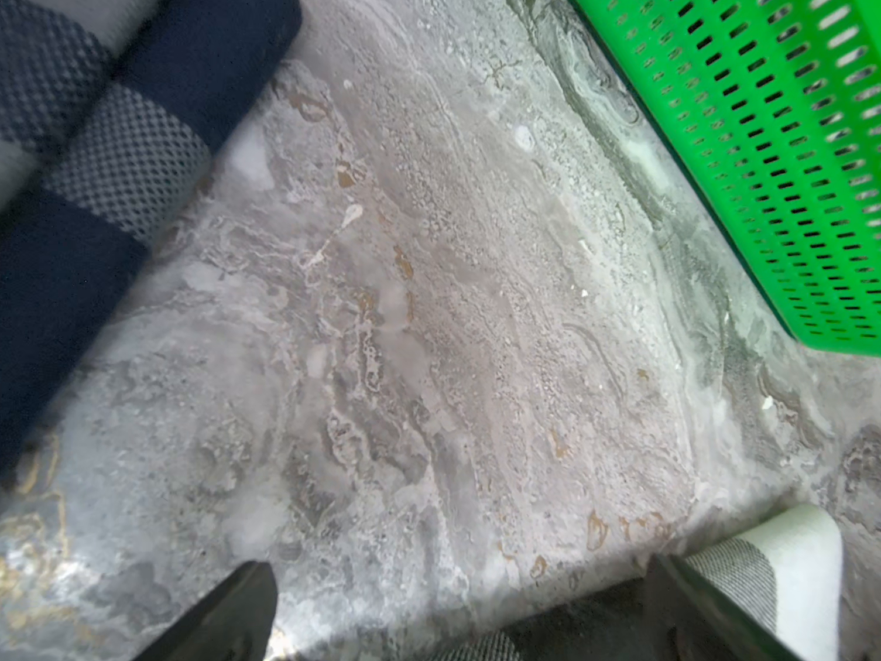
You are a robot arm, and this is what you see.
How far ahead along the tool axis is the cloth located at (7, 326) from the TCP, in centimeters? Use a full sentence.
Along the tool axis, the cloth located at (7, 326) sits beyond the tool tip by 1.9 cm.

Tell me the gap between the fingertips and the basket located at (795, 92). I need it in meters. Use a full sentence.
The distance from the fingertips to the basket located at (795, 92) is 0.199 m.

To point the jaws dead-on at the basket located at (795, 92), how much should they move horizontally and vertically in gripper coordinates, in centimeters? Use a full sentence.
In the tool frame, pointing the fingers straight at the basket located at (795, 92) calls for a shift of 12.9 cm to the right and 10.1 cm up.

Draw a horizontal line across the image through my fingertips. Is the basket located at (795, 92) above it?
Yes.

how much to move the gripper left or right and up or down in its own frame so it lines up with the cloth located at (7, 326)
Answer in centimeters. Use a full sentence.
The sideways and vertical offset from the gripper's axis to the cloth located at (7, 326) is 10.2 cm to the left and 5.2 cm up.

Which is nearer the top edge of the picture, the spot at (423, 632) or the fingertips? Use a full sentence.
The fingertips are nearer the top of the picture than the spot at (423, 632).

